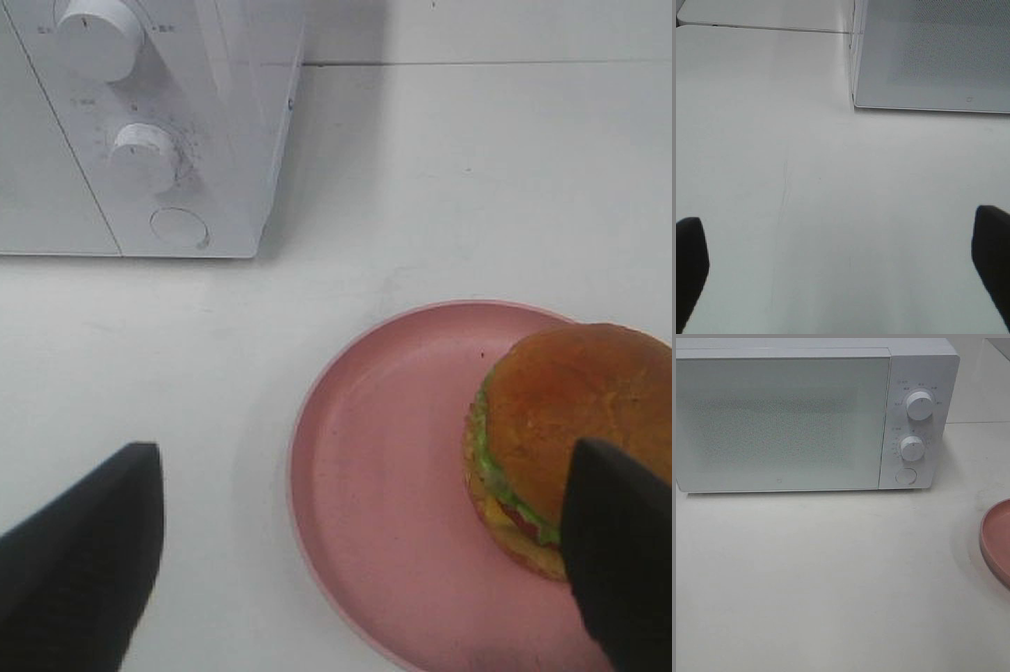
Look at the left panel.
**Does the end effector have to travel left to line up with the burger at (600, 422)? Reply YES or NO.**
NO.

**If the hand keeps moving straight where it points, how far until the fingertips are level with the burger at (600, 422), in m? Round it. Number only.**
0.15

